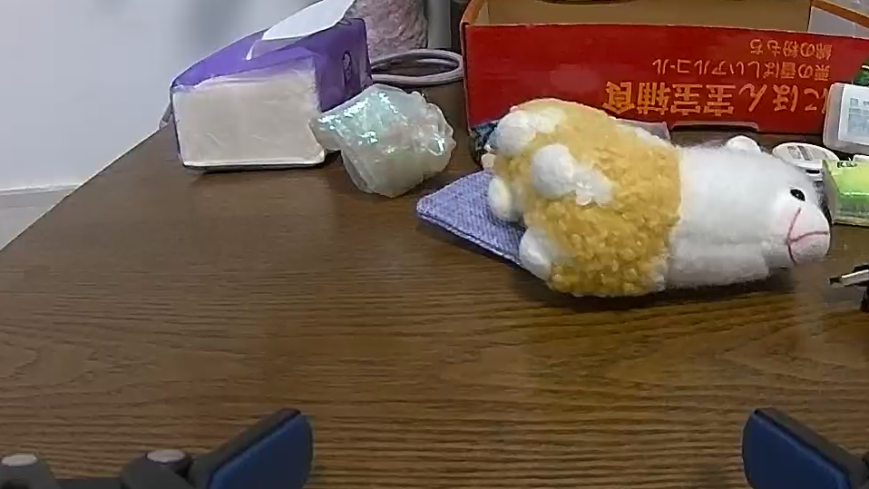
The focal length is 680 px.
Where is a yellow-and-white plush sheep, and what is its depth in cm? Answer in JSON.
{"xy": [616, 210], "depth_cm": 21.8}
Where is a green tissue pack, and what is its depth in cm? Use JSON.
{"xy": [863, 193], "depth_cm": 29.4}
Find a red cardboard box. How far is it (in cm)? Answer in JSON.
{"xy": [681, 58], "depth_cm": 40.6}
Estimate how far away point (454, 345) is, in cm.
23.2
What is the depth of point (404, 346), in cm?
23.1
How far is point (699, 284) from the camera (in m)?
0.241
